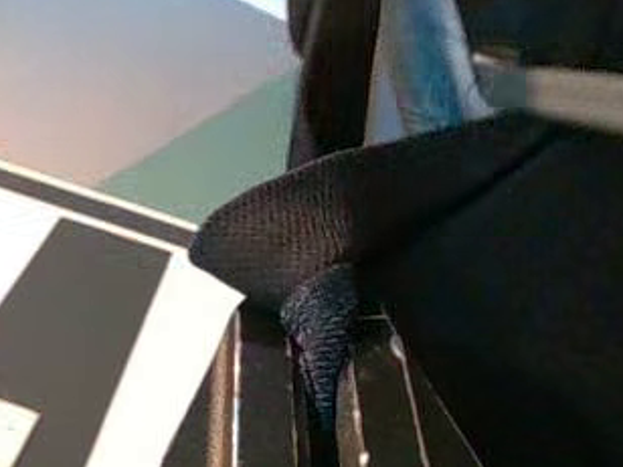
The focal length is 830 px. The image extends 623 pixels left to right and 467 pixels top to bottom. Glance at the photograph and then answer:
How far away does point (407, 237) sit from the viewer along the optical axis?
0.107 m

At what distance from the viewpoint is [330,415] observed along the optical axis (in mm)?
82

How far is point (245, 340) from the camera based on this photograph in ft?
0.285

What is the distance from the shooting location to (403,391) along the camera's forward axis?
0.270ft

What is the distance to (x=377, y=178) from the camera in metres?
0.101

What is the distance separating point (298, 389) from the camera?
83 millimetres
